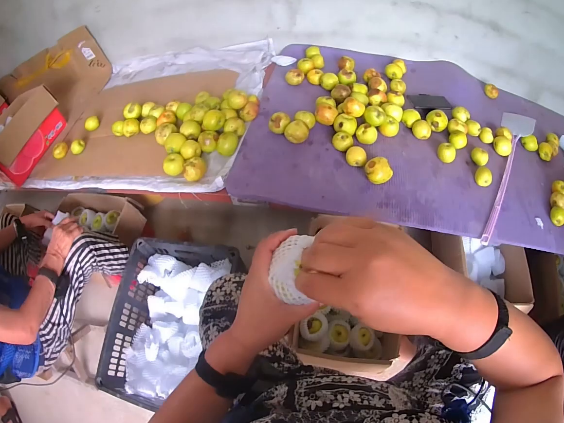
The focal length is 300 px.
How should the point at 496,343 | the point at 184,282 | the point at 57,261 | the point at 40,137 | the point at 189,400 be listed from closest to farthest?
the point at 496,343 < the point at 189,400 < the point at 57,261 < the point at 184,282 < the point at 40,137

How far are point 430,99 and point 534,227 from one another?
21.11 inches

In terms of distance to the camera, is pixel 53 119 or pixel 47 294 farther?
pixel 53 119

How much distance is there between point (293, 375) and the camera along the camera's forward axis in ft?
1.637

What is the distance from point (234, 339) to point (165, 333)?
642mm

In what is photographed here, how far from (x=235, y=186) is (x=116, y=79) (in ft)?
3.631

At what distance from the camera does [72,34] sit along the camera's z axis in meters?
1.078

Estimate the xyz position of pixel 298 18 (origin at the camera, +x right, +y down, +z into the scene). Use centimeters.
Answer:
(7.5, -80.1, 104.7)

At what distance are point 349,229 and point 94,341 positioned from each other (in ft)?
3.924

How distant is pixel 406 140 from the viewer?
0.824m

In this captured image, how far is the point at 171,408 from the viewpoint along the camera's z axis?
0.296 meters

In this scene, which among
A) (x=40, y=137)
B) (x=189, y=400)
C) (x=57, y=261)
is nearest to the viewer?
(x=189, y=400)

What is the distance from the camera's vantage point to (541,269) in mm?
701

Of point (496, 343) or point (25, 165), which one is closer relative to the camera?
point (496, 343)

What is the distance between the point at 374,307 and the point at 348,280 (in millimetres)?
26

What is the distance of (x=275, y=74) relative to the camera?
105.6cm

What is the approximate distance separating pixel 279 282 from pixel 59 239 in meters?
0.685

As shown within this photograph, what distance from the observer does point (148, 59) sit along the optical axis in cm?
125.9

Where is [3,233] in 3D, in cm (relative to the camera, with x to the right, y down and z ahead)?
(-100.2, 3.9, 72.5)

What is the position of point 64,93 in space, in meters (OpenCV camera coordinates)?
(-1.204, -0.711, 1.259)

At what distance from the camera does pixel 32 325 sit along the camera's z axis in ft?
1.580

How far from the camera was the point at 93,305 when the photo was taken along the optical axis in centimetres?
104.8

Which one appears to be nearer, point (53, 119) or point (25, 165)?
point (25, 165)
